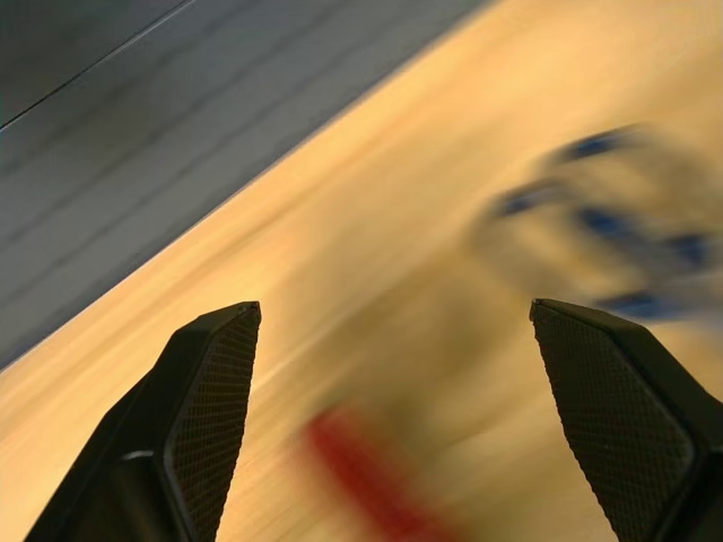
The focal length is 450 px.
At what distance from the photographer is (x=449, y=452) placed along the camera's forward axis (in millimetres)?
162

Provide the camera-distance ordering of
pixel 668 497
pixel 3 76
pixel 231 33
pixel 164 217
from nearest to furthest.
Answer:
pixel 668 497 → pixel 3 76 → pixel 231 33 → pixel 164 217

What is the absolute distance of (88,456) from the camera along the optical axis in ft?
0.189

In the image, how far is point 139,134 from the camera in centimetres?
18.9

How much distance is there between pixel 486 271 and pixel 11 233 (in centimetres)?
20.4

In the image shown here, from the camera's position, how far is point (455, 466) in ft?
0.518

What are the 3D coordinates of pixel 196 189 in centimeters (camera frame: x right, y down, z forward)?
(-8.2, -4.3, 22.0)

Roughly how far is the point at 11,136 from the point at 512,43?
0.248 m

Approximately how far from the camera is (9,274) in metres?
0.195

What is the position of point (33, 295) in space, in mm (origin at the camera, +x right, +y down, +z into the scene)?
(-155, 10, 206)

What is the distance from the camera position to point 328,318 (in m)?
0.207

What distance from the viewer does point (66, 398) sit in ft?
0.722

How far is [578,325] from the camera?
0.273 feet

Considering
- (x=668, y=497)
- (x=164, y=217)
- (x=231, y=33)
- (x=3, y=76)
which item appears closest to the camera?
(x=668, y=497)

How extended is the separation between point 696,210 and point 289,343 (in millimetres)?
184

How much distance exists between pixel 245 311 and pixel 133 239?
153 mm

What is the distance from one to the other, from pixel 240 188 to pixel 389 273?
93 mm

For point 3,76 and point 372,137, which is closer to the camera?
point 3,76

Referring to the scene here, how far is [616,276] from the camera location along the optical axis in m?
0.181

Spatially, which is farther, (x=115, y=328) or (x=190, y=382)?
(x=115, y=328)

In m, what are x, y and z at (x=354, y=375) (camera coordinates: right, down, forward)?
(-0.003, 0.044, 0.191)

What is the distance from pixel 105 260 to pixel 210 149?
3.00 inches

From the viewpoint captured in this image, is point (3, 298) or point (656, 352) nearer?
point (656, 352)
